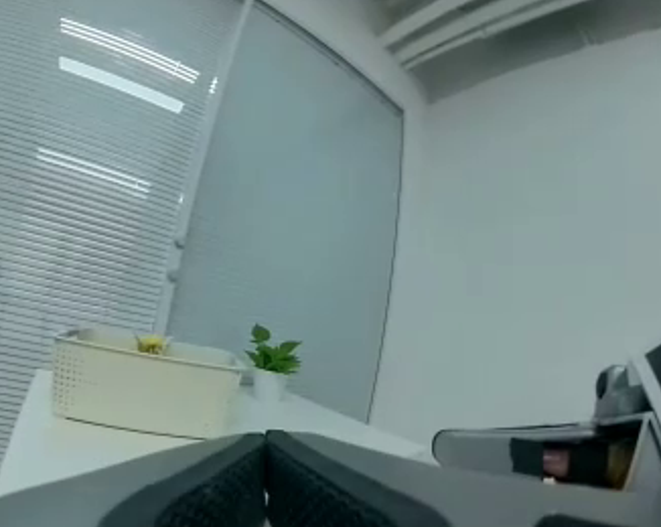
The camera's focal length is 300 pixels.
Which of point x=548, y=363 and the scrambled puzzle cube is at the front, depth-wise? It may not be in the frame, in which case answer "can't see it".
can't see it

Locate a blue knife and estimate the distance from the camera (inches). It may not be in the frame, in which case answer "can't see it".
can't see it

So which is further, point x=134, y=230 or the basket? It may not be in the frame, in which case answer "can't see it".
Point x=134, y=230, I'd say.

